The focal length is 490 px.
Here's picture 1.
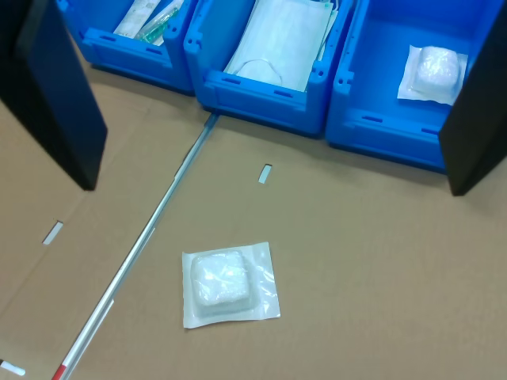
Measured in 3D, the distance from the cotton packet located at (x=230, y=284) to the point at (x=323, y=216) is 12.9 cm.
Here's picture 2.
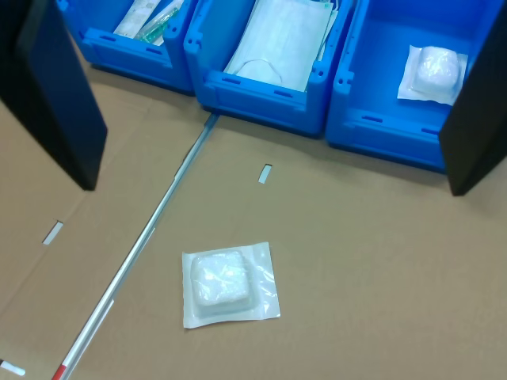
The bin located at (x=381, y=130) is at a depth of 49.5 cm.
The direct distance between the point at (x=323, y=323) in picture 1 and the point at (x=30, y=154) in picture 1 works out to 36.2 cm.
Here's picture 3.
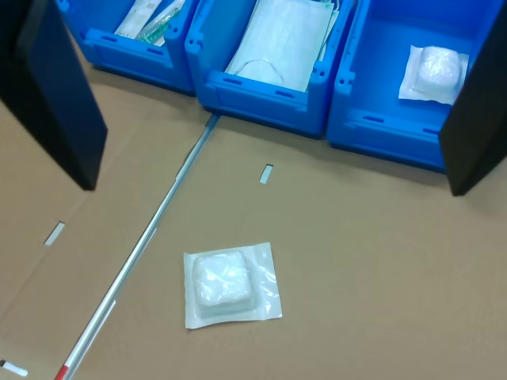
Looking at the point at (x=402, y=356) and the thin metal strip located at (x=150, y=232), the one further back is the thin metal strip located at (x=150, y=232).
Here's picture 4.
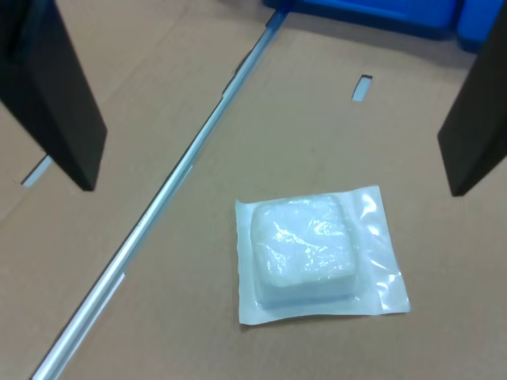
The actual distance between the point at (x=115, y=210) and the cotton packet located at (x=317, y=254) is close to 12.8 cm.
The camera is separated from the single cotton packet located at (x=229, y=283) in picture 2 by 42.7 cm.
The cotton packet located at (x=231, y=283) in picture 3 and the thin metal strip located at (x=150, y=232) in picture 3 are 11.0 cm apart.
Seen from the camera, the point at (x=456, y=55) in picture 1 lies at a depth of 57.3 cm.
